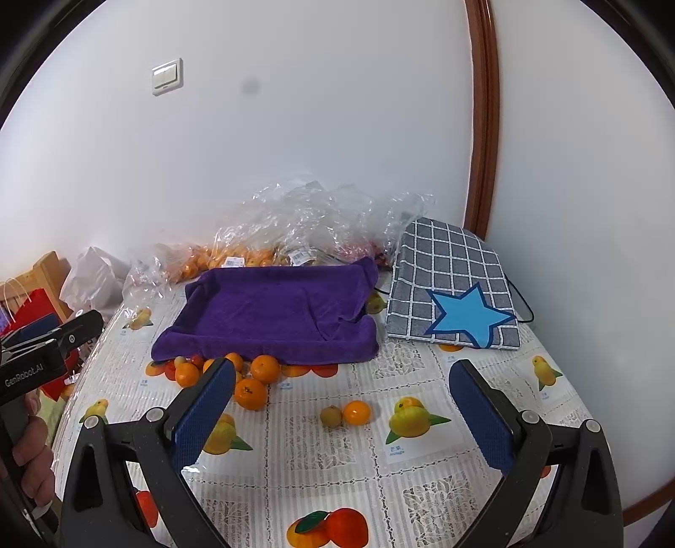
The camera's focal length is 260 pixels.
Let me know how far beyond the brownish fruit at 331,416 the spot at pixel 400,290 sits along the viewing direction. Answer: approx. 17.7 cm
Ranking the spot at pixel 512,330 and the lone orange at 357,412 by distance from the camera, which comes out farther? Answer: the spot at pixel 512,330
what is distance of the spot at pixel 310,445 to the camera Answer: approx. 26.3 cm
Give me the depth of the spot at pixel 536,262. Answer: approx. 46.9 cm
In three-dimensional space, how far apart are the brownish fruit at 331,416 and the spot at pixel 310,445? Answer: approx. 4.4 cm
What's the depth to the spot at pixel 315,418? Answer: approx. 29.6 cm
Could you estimate how far the spot at pixel 324,158 is from the camera? Answer: approx. 57.1 cm
